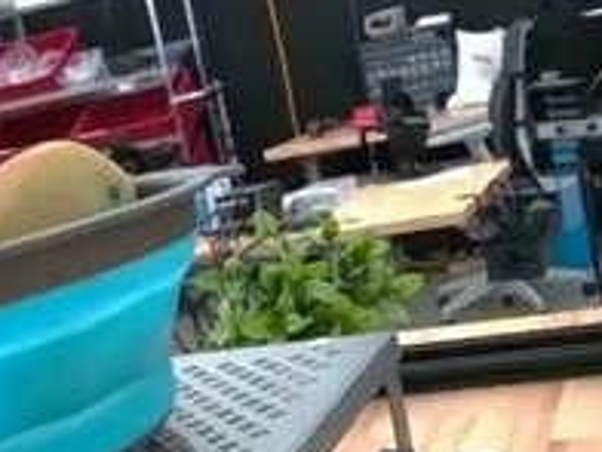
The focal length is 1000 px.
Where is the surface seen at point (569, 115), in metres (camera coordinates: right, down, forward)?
(0.167, -0.068, 0.622)

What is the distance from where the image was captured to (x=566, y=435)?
0.64 m

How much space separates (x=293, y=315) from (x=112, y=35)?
4285 mm

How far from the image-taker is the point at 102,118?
4699 mm

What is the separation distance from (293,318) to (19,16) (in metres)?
4.53

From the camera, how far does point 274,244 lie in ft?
2.43

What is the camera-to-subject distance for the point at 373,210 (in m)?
2.22

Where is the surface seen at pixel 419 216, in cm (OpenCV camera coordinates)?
(24.2, -1.5, 202.8)

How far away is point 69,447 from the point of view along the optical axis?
0.28 meters

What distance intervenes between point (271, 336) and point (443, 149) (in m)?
3.04

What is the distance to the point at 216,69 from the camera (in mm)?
4688

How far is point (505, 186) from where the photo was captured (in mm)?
2304

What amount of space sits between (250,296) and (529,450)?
22.9cm

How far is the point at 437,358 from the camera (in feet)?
2.69

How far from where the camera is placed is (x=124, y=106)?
4665mm

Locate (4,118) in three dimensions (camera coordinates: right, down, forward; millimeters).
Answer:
(-1388, -493, 4836)

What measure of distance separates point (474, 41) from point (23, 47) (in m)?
2.21

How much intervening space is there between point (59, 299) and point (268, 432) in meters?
0.09
